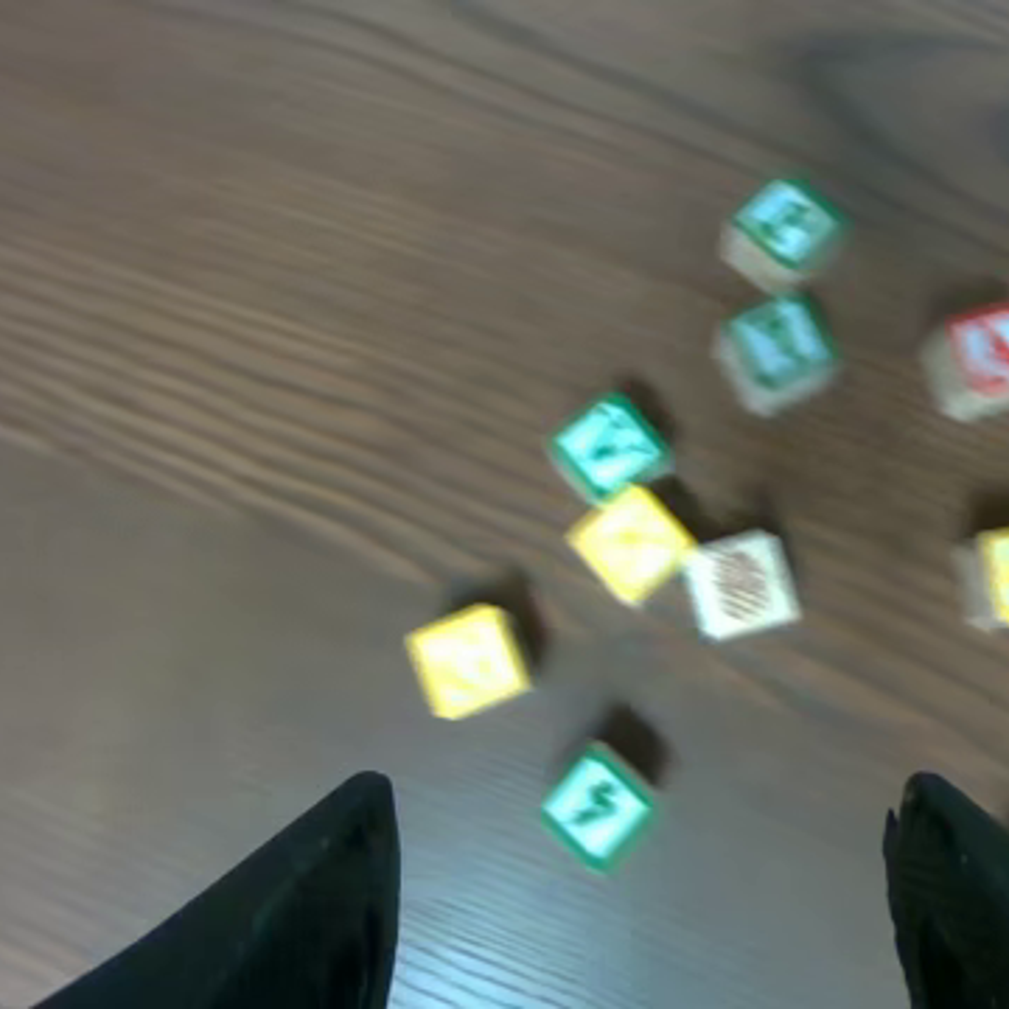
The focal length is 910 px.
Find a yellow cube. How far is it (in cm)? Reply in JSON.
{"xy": [634, 542], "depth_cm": 30.9}
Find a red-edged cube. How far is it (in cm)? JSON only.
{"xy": [987, 360], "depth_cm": 31.9}
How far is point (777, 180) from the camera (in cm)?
36.6
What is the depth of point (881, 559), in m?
0.337
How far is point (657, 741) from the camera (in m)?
0.327
